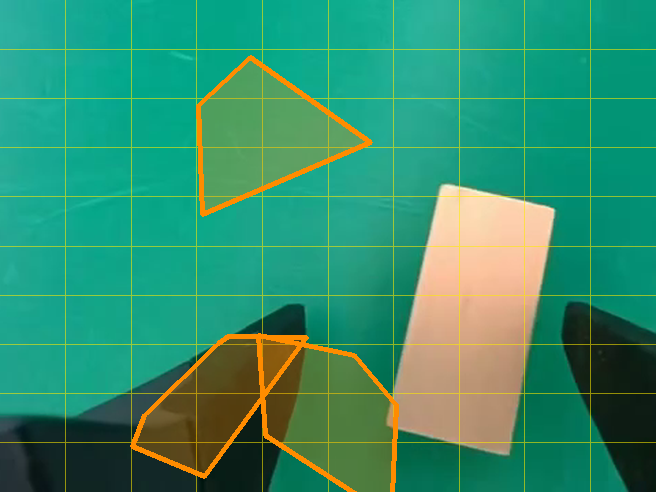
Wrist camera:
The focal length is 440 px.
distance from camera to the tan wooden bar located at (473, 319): 10 centimetres
